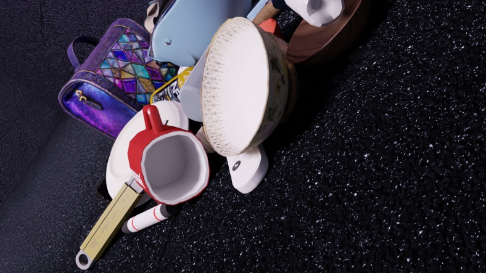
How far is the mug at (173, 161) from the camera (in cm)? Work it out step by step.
Opposite edges: (155, 105), (156, 201)
Actual size ≈ 11.8 cm
Size in pixels = √((156 - 155)² + (201 - 105)²) = 96 px
Focal length ≈ 570 px
Distance from the camera = focal length × actual size / size in pixels = 570 × 11.8 / 96 = 70.1 cm
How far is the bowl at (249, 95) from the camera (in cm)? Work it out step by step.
Opposite edges: (237, 17), (237, 155)
Actual size ≈ 14.4 cm
Size in pixels = 155 - 17 = 138 px
Distance from the camera = focal length × actual size / size in pixels = 570 × 14.4 / 138 = 59.5 cm
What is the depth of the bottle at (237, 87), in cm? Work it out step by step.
Opposite edges: (243, 17), (230, 157)
Actual size ≈ 16.9 cm
Size in pixels = √((243 - 230)² + (157 - 17)²) = 141 px
Distance from the camera = focal length × actual size / size in pixels = 570 × 16.9 / 141 = 68.3 cm
